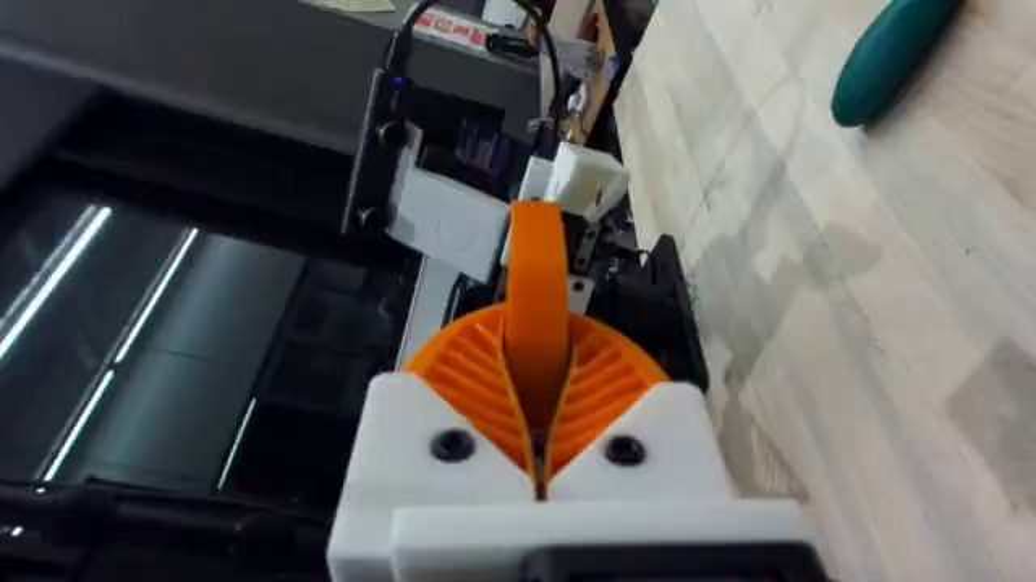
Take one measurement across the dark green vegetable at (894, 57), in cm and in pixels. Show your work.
Actual size ~ 3.6 cm
Edge pixels: (863, 34), (915, 72)
Apparent size = sqrt((915 - 863)**2 + (72 - 34)**2) = 64 px
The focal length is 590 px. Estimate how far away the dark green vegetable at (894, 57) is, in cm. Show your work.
Distance = focal length * actual size / apparent size = 590 * 3.6 / 64 = 33.2 cm
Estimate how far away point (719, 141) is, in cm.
55.9
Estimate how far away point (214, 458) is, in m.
2.77
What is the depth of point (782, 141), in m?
0.45
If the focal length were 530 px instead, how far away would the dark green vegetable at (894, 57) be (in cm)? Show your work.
Distance = focal length * actual size / apparent size = 530 * 3.6 / 64 = 29.8 cm
